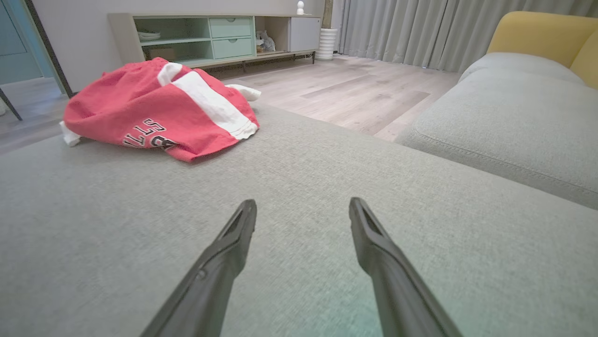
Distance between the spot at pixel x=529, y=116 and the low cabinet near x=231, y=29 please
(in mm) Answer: approx 2095 millimeters
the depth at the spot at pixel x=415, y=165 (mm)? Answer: The camera is 265 millimeters from the spot at pixel x=415, y=165.
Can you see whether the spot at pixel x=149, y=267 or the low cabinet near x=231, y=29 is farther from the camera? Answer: The low cabinet near x=231, y=29 is more distant.
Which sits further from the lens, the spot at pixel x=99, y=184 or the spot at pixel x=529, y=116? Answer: The spot at pixel x=529, y=116.
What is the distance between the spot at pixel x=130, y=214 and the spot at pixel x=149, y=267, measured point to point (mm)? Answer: Roughly 64 millimeters.
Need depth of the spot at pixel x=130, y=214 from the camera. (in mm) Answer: The depth is 188 millimeters.
